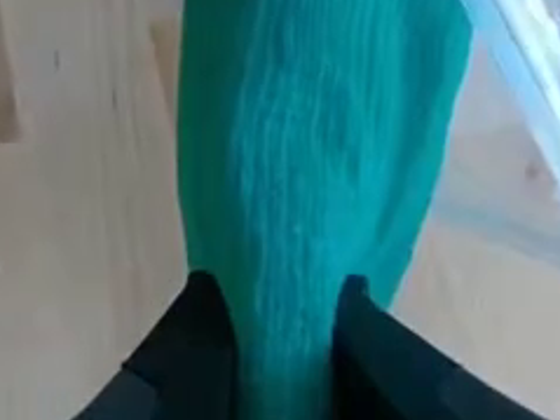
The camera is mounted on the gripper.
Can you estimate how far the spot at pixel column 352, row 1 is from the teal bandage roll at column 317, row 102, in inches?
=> Roughly 0.7 in.
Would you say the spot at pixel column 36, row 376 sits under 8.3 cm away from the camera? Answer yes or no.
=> No.
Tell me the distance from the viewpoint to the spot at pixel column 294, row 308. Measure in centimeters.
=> Roughly 8.8 cm.
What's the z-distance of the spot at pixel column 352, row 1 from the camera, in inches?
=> Roughly 4.2 in.
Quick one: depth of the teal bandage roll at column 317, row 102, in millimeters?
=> Roughly 100 mm.
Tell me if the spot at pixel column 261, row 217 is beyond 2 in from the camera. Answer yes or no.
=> Yes.
